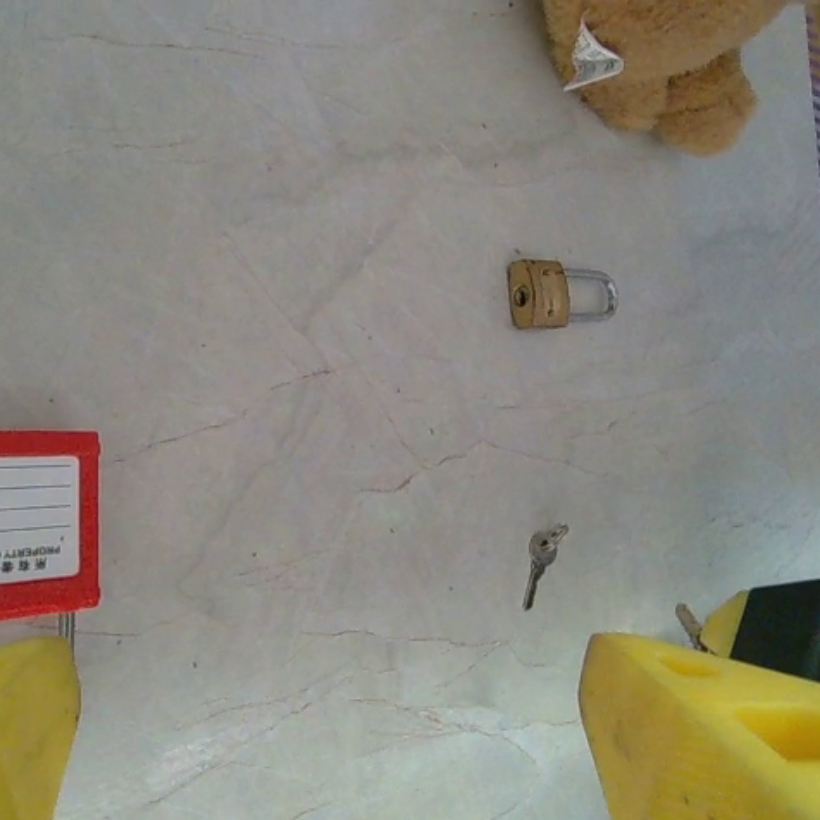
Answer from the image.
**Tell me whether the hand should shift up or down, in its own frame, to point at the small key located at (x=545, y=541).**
down

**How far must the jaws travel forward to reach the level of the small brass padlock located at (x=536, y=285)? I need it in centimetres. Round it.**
approx. 22 cm

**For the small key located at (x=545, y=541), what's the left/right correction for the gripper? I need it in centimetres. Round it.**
right 10 cm

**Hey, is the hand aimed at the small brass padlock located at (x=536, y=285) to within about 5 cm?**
no

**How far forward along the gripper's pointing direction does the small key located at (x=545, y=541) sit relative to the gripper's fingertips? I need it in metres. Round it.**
approx. 0.18 m

